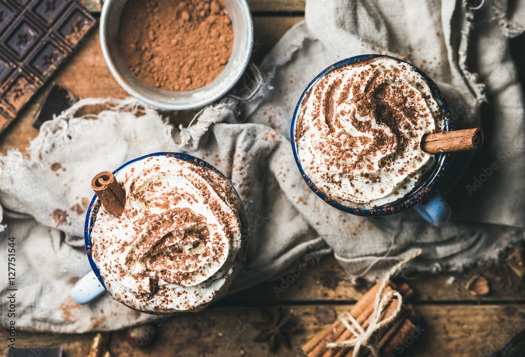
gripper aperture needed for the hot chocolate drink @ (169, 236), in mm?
81mm.
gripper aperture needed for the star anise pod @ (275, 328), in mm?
28mm.
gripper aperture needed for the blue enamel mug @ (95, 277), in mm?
84mm.
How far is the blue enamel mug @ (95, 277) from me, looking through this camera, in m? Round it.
0.26m.
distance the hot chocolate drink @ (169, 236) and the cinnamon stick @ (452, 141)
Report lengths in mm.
150mm.
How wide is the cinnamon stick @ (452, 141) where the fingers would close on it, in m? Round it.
0.01m.
